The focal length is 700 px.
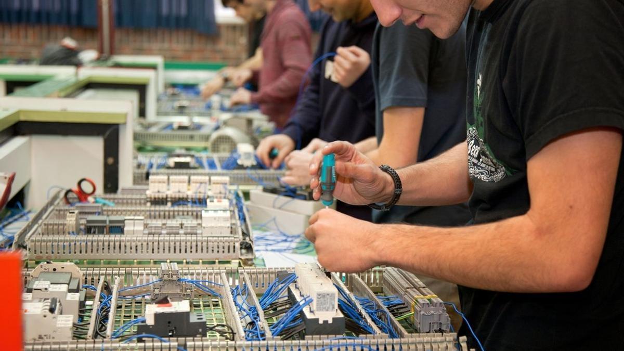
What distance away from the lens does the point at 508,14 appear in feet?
3.33

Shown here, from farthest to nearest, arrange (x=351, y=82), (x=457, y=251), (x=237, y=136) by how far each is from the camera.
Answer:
1. (x=237, y=136)
2. (x=351, y=82)
3. (x=457, y=251)

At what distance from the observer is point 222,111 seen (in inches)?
176

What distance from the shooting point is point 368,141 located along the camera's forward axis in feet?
7.22

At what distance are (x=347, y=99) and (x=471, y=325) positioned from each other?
123 centimetres

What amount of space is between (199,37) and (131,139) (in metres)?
6.56

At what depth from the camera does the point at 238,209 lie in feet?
6.92

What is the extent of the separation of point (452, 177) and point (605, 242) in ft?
1.25

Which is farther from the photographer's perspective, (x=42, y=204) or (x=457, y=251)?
(x=42, y=204)

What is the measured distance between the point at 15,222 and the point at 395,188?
1.27 m

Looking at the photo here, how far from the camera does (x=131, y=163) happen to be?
2.34m

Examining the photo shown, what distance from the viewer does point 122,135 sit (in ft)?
7.66

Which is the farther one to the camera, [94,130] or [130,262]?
[94,130]

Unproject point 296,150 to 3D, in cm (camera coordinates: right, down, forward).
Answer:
(-6, -10, 271)

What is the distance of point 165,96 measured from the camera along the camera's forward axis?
509 centimetres

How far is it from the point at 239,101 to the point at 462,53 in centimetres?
248

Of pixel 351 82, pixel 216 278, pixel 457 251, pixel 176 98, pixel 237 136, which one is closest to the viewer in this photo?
pixel 457 251

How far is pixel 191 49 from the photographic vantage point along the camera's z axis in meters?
8.69

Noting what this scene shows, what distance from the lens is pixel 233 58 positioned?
8781 millimetres

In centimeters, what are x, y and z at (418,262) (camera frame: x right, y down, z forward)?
(16, 13, 103)

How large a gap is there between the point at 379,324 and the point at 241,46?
7.88 meters

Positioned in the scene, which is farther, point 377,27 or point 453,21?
point 377,27

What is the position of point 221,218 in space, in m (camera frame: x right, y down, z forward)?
(-0.23, 0.11, 1.77)
